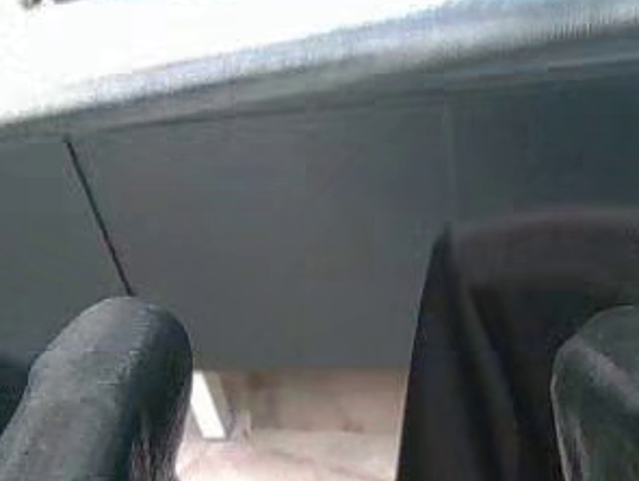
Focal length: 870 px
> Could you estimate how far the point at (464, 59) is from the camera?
About 14.6 centimetres.
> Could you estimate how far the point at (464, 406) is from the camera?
About 30.0 centimetres.
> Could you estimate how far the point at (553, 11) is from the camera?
About 13.7 centimetres.
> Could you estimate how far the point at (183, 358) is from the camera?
About 9.8 centimetres.
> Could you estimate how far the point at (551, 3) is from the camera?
About 13.7 centimetres.
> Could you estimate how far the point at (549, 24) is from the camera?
About 13.9 centimetres.
